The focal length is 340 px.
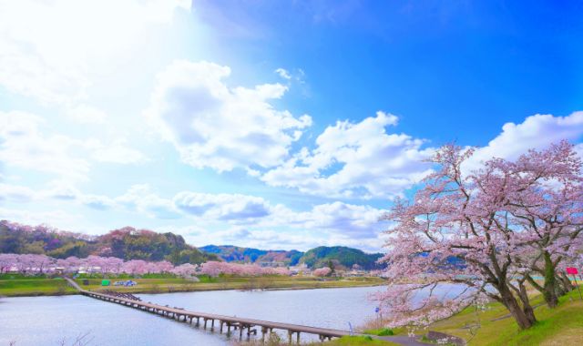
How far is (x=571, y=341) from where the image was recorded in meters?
12.6

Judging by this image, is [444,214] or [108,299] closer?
[444,214]

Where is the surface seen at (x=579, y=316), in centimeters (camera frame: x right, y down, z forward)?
(1252, 623, 1466)

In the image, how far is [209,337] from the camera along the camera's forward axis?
37594mm

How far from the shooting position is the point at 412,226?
15195mm

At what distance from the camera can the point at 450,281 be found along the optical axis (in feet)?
46.2

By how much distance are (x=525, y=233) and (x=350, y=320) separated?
32259mm

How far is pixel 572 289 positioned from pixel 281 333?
25.7 m

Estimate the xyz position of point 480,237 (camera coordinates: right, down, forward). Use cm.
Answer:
(782, 266, 1397)

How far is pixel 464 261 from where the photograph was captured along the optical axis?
1584 cm

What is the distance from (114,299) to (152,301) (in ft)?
24.1

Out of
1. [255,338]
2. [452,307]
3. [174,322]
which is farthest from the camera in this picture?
[174,322]

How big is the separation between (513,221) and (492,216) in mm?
6698

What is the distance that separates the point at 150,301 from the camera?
69.5 metres

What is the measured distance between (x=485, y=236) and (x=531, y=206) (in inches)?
115

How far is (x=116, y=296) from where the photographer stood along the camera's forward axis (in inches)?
2827

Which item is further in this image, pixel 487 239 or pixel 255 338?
pixel 255 338

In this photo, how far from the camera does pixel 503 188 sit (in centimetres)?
1433

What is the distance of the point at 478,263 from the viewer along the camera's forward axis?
1460cm

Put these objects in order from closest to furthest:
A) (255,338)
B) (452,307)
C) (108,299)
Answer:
(452,307), (255,338), (108,299)

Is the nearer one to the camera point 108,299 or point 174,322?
point 174,322

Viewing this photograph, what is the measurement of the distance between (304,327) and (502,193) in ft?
77.8

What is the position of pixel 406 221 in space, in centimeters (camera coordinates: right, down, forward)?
(519, 220, 1521)
